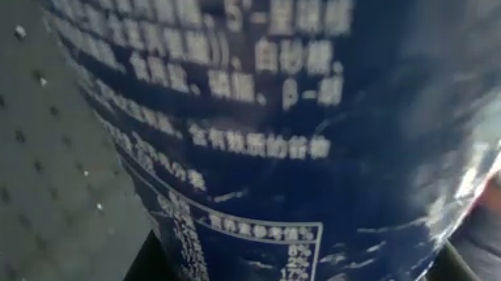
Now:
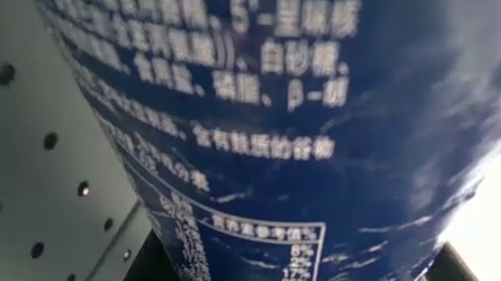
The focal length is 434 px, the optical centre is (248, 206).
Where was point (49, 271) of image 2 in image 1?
[75, 181]
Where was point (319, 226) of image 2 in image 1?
on the gripper
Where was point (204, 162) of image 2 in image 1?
on the gripper
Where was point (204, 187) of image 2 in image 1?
on the gripper
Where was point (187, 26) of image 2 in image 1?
on the gripper
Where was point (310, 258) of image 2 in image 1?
on the gripper
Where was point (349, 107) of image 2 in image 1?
on the gripper
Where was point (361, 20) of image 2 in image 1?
on the gripper
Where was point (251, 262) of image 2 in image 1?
on the gripper
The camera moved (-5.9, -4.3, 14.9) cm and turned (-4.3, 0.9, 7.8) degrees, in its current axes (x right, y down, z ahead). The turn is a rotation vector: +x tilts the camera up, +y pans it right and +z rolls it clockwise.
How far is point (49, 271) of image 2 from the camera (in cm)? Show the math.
Same point in image 1: (75, 181)
Lens distortion: small
Without the rotation = (75, 181) rotated by (4.3, -0.9, -7.8) degrees = (62, 172)
Disparity in y = 172 - 271 = -99 px
Pixels from centre = 172 - 206 = -34 px
Depth = (focal length * move down - pixels from centre * move ahead) / disparity = (434 * (-4.3) - (-34) * 14.9) / (-99) = (-1866.2 - (-506.6)) / (-99) = -1359.6 / (-99) = 13.7 cm
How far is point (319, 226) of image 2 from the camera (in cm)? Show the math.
Same point in image 1: it moves with the camera, so can't triangulate
Depth by eye: about 5.2 cm
